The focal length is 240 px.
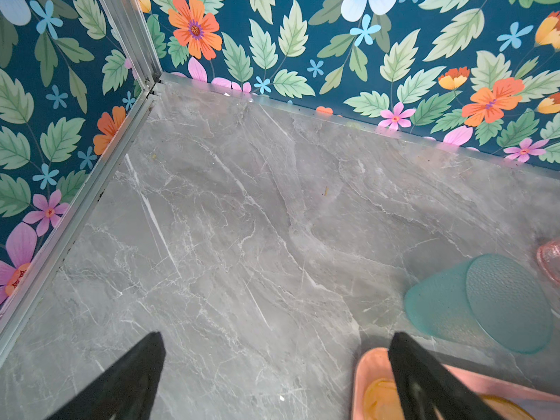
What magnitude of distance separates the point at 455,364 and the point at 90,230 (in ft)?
1.631

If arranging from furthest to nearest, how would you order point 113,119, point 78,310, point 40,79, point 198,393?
point 113,119 → point 40,79 → point 78,310 → point 198,393

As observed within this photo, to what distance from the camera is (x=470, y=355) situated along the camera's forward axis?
0.296 meters

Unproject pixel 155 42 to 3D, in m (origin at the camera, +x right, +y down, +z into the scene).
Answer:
(-0.225, -0.283, 0.426)

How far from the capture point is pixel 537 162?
0.458m

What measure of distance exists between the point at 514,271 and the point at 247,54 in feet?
1.483

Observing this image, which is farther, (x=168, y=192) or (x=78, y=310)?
(x=168, y=192)

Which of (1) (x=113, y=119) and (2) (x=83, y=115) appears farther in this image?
(1) (x=113, y=119)

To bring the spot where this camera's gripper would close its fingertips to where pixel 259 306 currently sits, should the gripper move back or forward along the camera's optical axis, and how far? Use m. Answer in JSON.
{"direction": "forward", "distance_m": 0.202}

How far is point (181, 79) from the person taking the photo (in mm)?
464

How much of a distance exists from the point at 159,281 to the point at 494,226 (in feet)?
1.654

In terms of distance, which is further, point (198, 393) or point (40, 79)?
point (40, 79)

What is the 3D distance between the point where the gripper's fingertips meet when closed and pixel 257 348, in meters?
0.211

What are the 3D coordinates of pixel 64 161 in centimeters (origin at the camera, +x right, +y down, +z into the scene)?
(-32.7, -6.9, 35.6)

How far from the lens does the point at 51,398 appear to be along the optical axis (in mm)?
241

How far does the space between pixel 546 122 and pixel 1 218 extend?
808mm

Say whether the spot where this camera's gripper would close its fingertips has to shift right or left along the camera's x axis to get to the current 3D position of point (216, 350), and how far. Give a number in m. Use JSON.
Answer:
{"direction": "left", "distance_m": 0.073}

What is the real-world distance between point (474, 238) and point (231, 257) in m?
0.371

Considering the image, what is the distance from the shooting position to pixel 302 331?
0.289m

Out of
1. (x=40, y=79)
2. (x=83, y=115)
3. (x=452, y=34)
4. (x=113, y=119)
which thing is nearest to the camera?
(x=40, y=79)

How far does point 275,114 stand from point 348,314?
329 millimetres

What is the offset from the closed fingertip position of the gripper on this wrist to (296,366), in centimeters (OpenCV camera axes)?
(2.0, 12.0, 17.9)

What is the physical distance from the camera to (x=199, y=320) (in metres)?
0.283

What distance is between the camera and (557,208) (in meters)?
0.402

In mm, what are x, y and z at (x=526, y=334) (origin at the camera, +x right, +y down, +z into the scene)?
(209, 98, 199)

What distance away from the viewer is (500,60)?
1.105ft

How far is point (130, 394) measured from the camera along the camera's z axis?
7.5 cm
